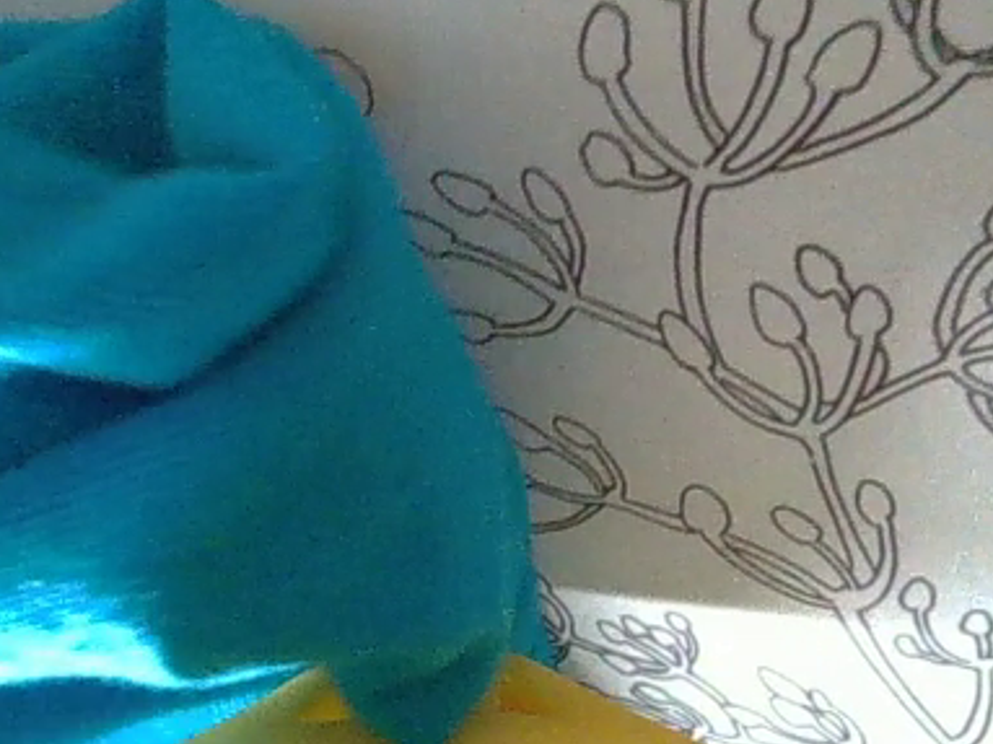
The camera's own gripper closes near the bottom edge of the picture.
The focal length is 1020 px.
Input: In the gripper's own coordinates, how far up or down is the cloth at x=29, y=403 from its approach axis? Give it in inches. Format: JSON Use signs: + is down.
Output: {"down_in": -1.5}
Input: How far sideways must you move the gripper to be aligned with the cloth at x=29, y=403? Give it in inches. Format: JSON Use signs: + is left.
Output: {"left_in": 1.1}
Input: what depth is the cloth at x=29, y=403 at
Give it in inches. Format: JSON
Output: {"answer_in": 2.7}
